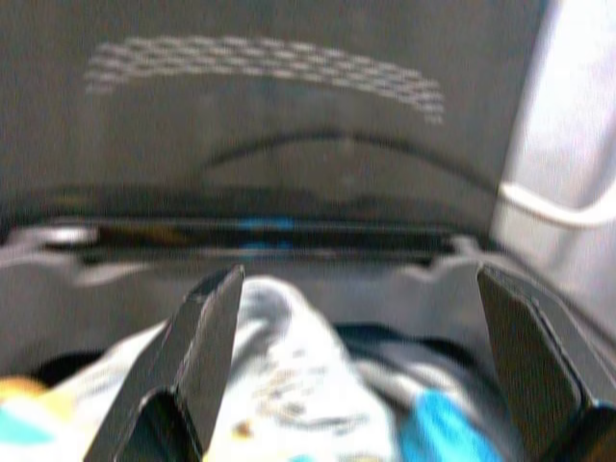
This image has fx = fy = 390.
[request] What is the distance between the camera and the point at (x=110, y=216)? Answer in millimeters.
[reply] 301 millimeters.
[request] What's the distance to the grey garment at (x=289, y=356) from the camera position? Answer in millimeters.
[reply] 270 millimeters.
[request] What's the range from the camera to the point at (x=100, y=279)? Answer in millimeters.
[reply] 286 millimeters.
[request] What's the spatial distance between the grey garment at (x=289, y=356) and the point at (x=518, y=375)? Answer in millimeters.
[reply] 204 millimeters.
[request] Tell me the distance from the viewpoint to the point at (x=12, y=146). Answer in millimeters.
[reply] 266 millimeters.
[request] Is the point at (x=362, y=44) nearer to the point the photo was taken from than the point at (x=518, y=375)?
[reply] Nope.
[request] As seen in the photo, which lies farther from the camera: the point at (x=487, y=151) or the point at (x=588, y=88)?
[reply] The point at (x=588, y=88).
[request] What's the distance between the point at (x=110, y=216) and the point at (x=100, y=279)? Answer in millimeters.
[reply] 50 millimeters.
